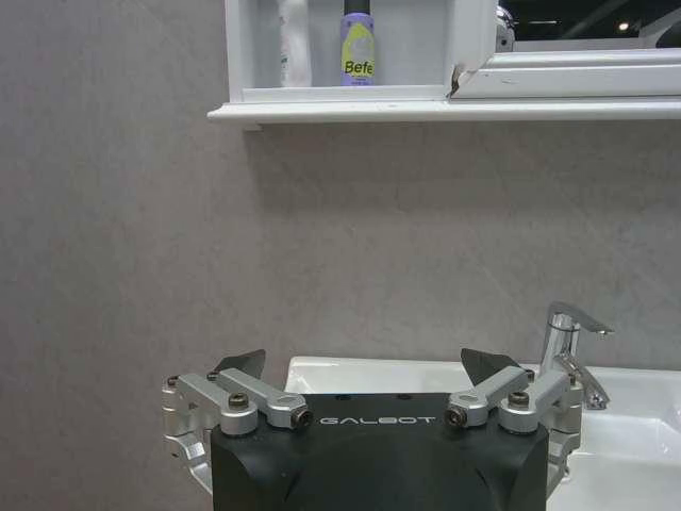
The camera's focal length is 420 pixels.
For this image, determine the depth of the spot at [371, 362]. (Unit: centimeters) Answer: 67.4 cm
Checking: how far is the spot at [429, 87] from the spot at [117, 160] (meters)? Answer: 0.498 m
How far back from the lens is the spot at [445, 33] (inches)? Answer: 22.8 in
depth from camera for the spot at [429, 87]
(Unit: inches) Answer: 19.8 in
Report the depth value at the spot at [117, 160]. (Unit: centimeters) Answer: 66.7 cm
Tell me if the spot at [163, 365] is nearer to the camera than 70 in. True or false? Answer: true
